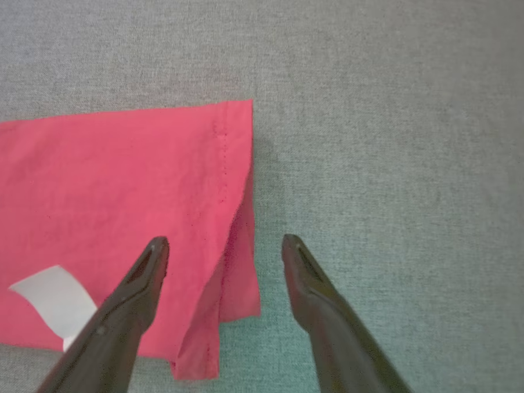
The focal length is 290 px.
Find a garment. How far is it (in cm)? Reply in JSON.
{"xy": [51, 193], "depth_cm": 14.2}
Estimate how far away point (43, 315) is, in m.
0.123
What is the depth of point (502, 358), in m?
0.130
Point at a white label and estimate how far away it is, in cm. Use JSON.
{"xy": [54, 296], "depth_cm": 12.2}
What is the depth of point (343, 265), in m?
0.140
